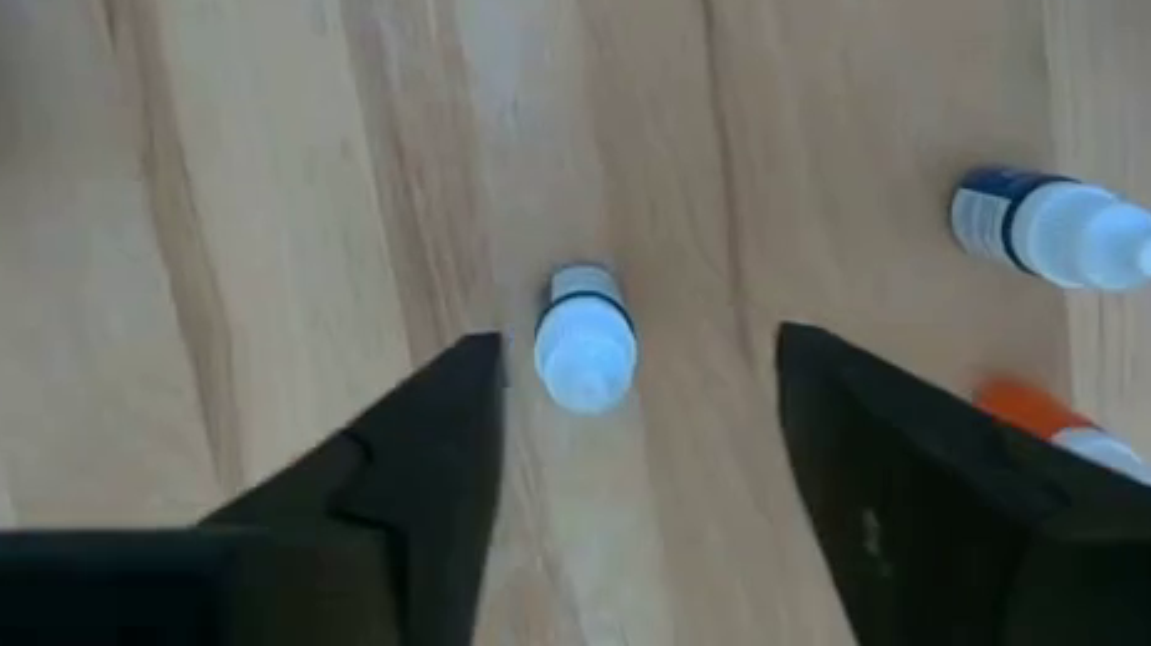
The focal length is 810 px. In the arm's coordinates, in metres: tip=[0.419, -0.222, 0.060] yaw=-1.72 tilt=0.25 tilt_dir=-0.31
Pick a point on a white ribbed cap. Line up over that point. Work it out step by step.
White ribbed cap: at (585, 346)
Spot straight below the gripper: (620, 315)
Offset right in the picture ≈ -0.006 m
Offset up in the picture ≈ -0.004 m
Picture right, in the arm's axes = (cos(yaw), sin(yaw)) = (cos(-1.72), sin(-1.72)) = (-0.149, -0.989)
Picture up, in the arm's axes = (-sin(yaw), cos(yaw)) = (0.989, -0.149)
Move = offset right × picture right + offset up × picture up = -0.006 × (-0.149, -0.989) + (-0.004) × (0.989, -0.149) = (-0.003, 0.007) m
Target = tip + move = (0.419, -0.222) + (-0.003, 0.007) = (0.416, -0.215) m
Length of the move = √((-0.003)² + 0.007²) = 0.008 m
Lined up to begin with (within 0.02 m)? 0.008 < 0.02, so yes
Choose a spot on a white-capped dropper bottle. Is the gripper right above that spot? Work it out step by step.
White-capped dropper bottle: at (1037, 222)
Spot straight below the gripper: (620, 315)
Offset right in the picture ≈ 0.070 m
Offset up in the picture ≈ 0.014 m
Picture right, in the arm's axes = (cos(yaw), sin(yaw)) = (cos(-1.72), sin(-1.72)) = (-0.149, -0.989)
Picture up, in the arm's axes = (-sin(yaw), cos(yaw)) = (0.989, -0.149)
Move = offset right × picture right + offset up × picture up = 0.070 × (-0.149, -0.989) + 0.014 × (0.989, -0.149) = (0.003, -0.071) m
Target = tip + move = (0.419, -0.222) + (0.003, -0.071) = (0.422, -0.293) m
Length of the move = √(0.003² + (-0.071)²) = 0.071 m
Lined up (within 0.02 m)? 0.071 ≥ 0.02, so no
